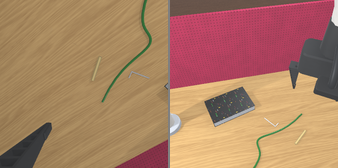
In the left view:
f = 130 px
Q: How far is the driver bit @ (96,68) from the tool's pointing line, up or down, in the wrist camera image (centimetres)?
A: Up 0.9 cm
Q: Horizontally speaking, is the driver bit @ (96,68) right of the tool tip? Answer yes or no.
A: No
